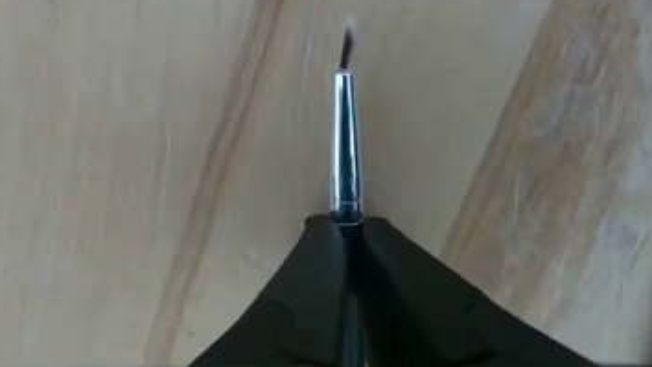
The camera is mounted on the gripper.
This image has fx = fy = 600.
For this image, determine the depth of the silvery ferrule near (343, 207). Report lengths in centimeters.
Maybe 10.9 centimeters.
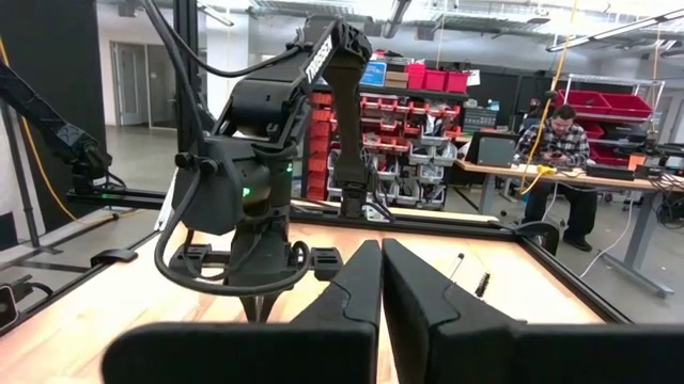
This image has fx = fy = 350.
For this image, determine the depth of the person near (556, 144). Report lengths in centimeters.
Maybe 263.6 centimeters.
